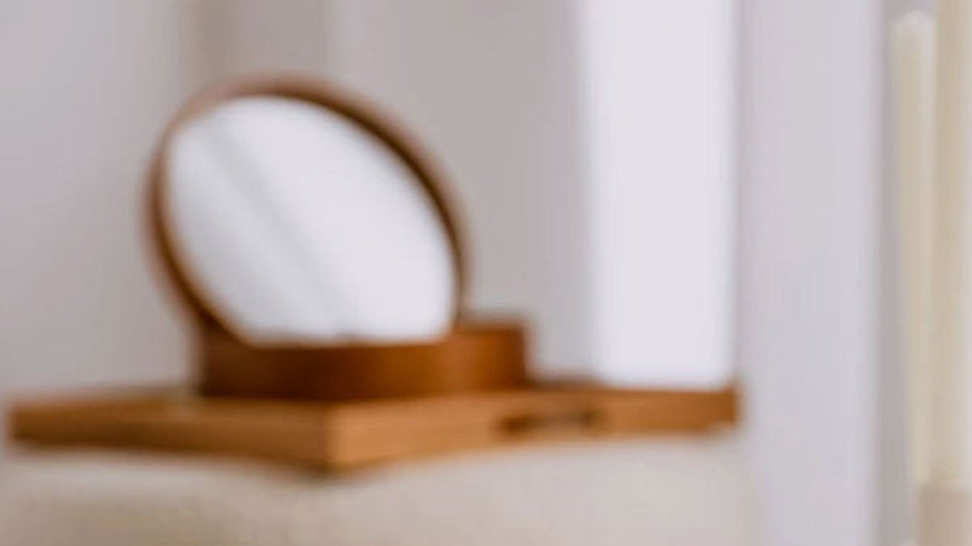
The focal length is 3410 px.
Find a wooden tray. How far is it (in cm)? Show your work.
Pixel: (363, 420)
Endpoints: (7, 426), (733, 413)
Apparent size = sqrt((733 - 7)^2 + (426 - 413)^2) = 726 px
Actual size: about 41.1 cm
Depth = focal length * actual size / apparent size = 3410 * 41.1 / 726 = 193.0 cm
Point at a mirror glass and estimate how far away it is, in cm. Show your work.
Pixel: (305, 226)
Endpoints: (166, 148), (454, 310)
Apparent size = sqrt((454 - 166)^2 + (310 - 148)^2) = 330 px
Actual size: about 19.8 cm
Depth = focal length * actual size / apparent size = 3410 * 19.8 / 330 = 204.6 cm
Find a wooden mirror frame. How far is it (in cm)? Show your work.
Pixel: (332, 358)
Endpoints: (161, 141), (475, 391)
Apparent size = sqrt((475 - 161)^2 + (391 - 141)^2) = 401 px
Actual size: about 23.4 cm
Depth = focal length * actual size / apparent size = 3410 * 23.4 / 401 = 199.0 cm
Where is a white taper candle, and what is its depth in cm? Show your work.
Pixel: (917, 216)
Endpoints: (914, 15), (917, 482)
Apparent size = sqrt((917 - 914)^2 + (482 - 15)^2) = 467 px
Actual size: about 19.1 cm
Depth = focal length * actual size / apparent size = 3410 * 19.1 / 467 = 139.5 cm
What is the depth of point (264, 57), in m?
2.31
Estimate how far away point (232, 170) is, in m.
2.04
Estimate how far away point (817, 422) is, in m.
2.09
